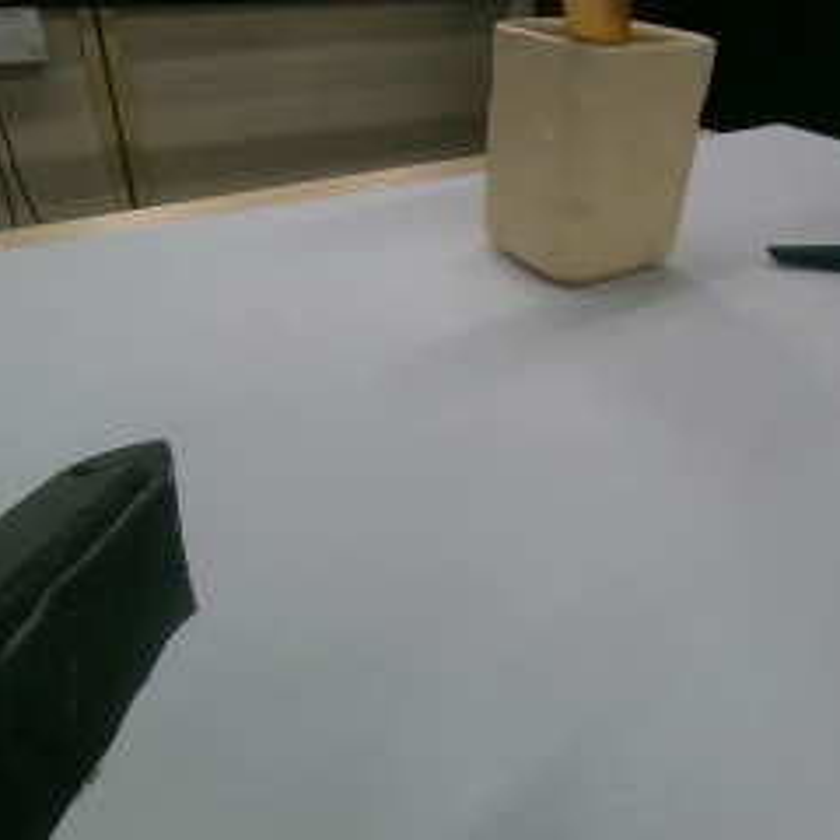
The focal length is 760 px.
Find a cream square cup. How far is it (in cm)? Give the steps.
Location: (596, 106)
Endpoints: (587, 280), (605, 46)
Size in pixels = sqrt((605 - 587)**2 + (280 - 46)**2) = 235 px
True size ~ 10.2 cm
Distance from the camera = focal length * true size / size in pixels = 760 * 10.2 / 235 = 33.0 cm
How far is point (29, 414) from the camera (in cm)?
26.9
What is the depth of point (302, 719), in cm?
17.3
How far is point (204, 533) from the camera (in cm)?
22.2
